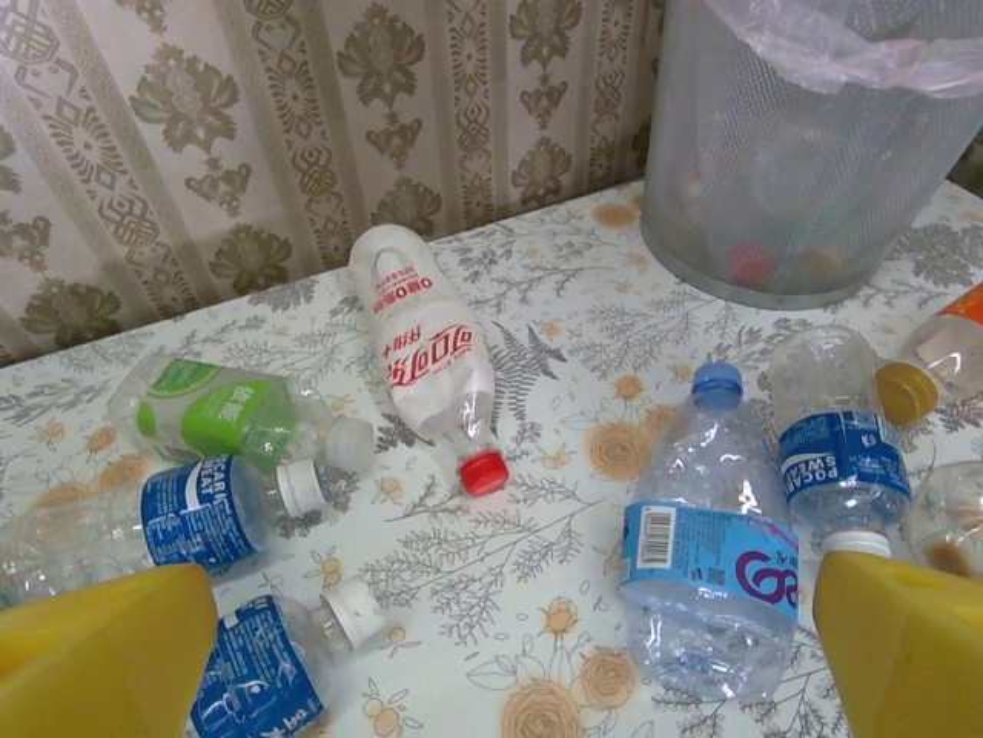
Q: how far in front of the tool tip is the white bottle at (432, 352), along the approach
Roughly is fine. Reply in plain English.
A: Something like 30 cm.
Q: Which way should the end effector shift to line up with the blue-labelled bottle at (711, 545), left or right? Reply in plain English.
A: Easy: right.
Q: Given the gripper's current pointing direction, how far ahead of the fingertips is the blue-labelled bottle at (711, 545)? Roughly is fine. Reply in plain English.
A: Roughly 17 cm ahead of the tips.
Q: The white bottle at (432, 352) is on the left or the right of the end effector? Reply in plain English.
A: Should be left.
